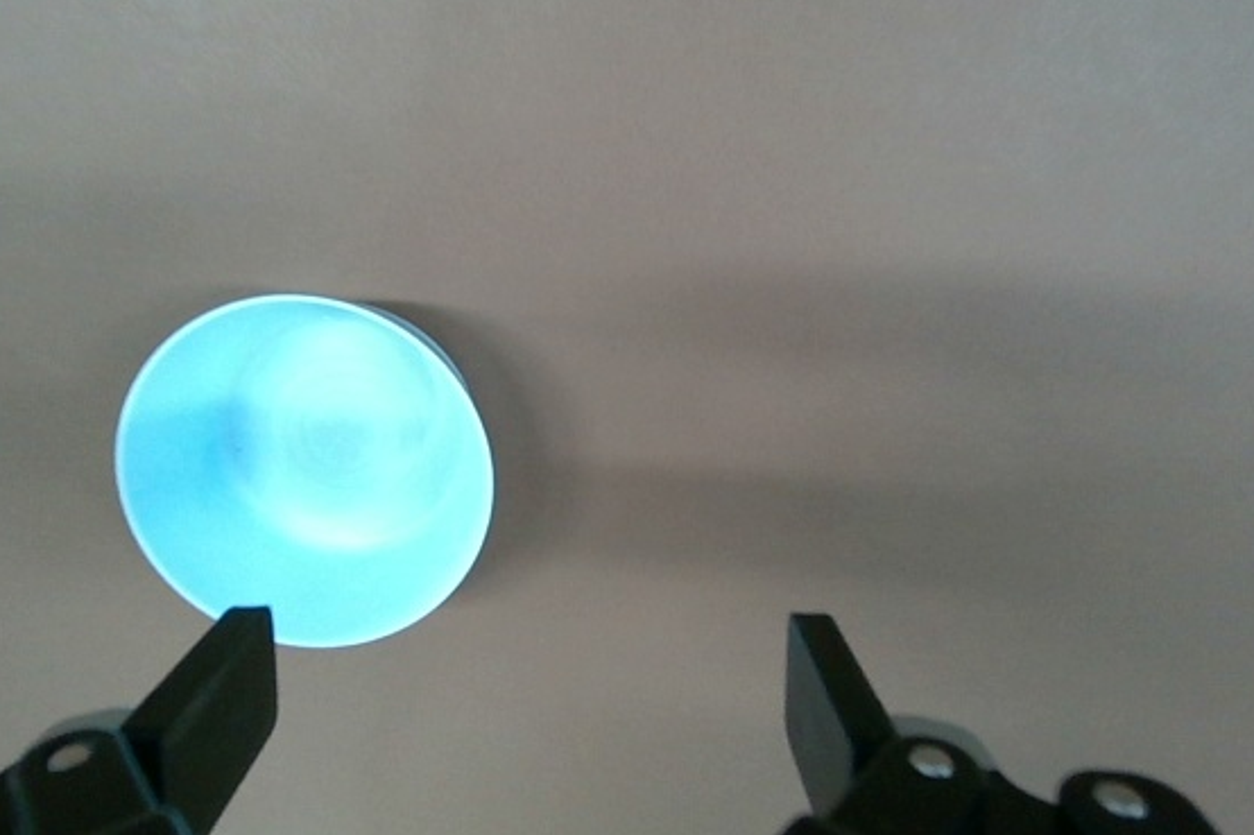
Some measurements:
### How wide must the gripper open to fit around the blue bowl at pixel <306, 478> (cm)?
approximately 12 cm

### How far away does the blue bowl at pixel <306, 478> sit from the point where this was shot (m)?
approximately 0.32 m

